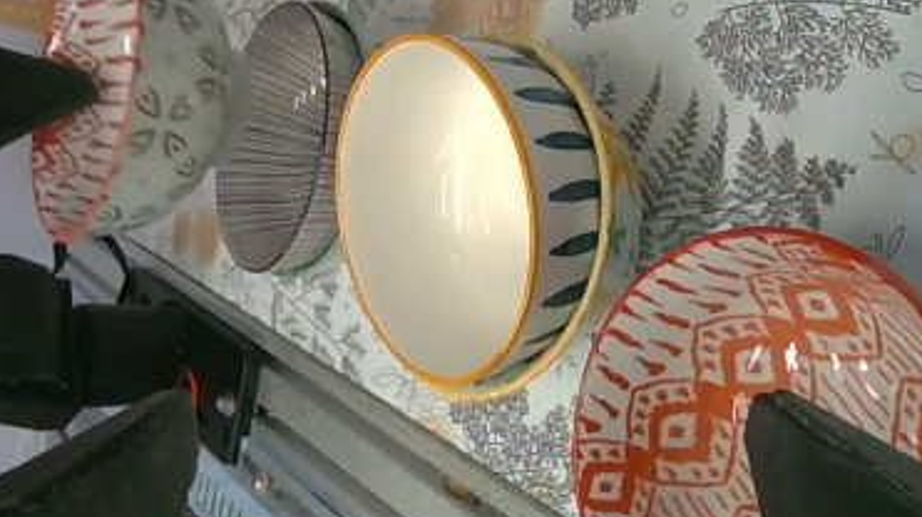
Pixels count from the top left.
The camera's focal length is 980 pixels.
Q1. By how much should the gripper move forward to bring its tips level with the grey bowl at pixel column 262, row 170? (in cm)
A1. 23.3 cm

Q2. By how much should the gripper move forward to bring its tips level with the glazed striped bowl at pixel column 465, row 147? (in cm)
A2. 16.5 cm

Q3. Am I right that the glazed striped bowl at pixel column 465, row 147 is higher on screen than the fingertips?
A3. Yes

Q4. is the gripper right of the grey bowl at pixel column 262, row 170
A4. Yes

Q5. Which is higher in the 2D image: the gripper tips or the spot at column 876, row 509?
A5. The gripper tips

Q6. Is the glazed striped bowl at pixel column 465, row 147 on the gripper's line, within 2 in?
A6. No

